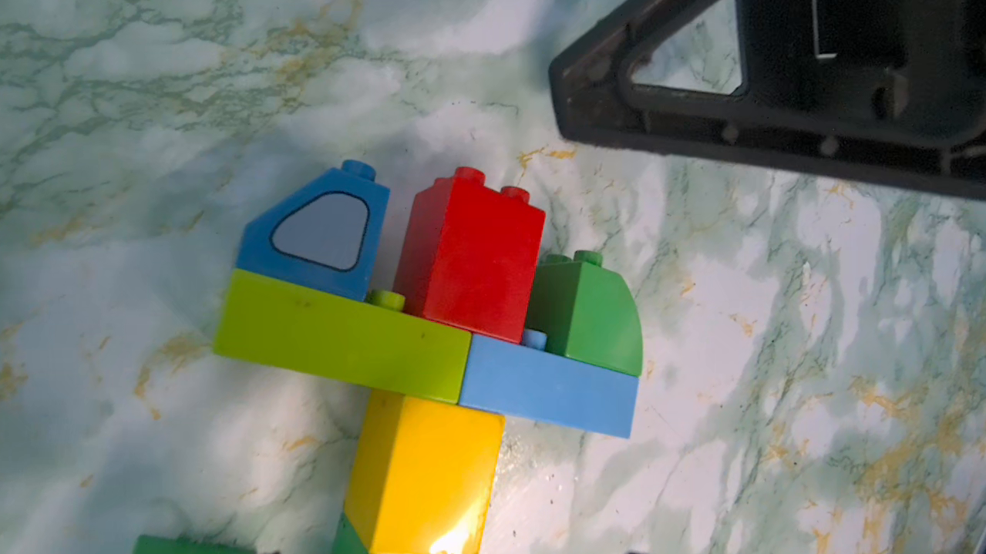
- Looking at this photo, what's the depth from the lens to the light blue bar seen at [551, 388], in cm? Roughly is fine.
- 16 centimetres
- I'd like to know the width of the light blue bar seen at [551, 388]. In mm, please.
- 19 millimetres
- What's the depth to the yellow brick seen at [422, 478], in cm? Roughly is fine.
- 14 centimetres
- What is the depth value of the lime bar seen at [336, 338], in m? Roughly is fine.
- 0.13 metres
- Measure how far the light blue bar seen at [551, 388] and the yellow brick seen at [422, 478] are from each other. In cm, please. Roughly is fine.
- 5 centimetres
